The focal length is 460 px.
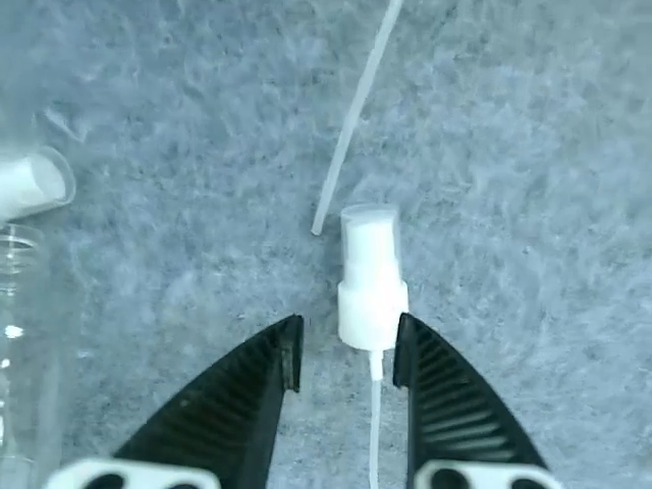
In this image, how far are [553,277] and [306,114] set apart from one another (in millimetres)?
98

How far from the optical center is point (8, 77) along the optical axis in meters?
0.14

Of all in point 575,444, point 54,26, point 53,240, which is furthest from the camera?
point 575,444

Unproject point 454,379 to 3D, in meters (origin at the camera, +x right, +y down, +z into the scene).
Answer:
(0.026, 0.030, 0.101)

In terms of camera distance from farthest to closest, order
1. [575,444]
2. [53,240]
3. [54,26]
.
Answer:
[575,444], [53,240], [54,26]

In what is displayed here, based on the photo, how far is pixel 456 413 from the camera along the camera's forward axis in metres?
0.09

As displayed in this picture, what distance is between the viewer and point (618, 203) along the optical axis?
14.6 centimetres

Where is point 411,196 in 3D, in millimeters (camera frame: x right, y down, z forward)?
(23, -16, 146)

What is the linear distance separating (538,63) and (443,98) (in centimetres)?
2.8

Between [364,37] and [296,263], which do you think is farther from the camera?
[296,263]

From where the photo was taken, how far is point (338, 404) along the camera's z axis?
175 mm

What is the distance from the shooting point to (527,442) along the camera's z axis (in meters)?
0.08

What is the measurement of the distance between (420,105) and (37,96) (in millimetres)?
114

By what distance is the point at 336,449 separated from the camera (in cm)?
18.3

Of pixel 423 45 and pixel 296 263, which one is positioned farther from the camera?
pixel 296 263

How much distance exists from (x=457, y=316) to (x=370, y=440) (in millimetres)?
63

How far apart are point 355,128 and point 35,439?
0.17 meters

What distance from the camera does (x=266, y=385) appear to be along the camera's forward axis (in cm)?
10.0

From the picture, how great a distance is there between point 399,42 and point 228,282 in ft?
0.31

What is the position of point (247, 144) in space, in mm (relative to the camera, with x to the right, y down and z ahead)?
(-28, -31, 141)

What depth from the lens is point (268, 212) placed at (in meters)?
0.15

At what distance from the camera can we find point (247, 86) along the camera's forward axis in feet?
0.44
